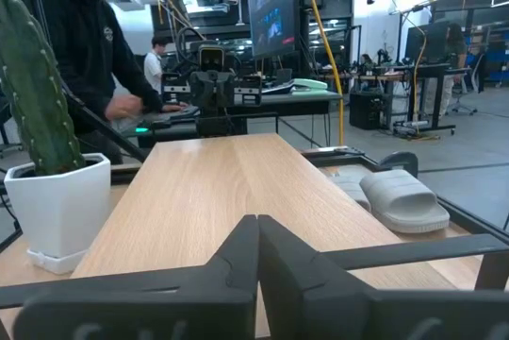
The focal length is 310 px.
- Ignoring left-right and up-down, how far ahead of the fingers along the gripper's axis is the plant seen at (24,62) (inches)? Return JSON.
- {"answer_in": 12.0}
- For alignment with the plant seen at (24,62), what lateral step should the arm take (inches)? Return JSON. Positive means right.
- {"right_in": -10.5}
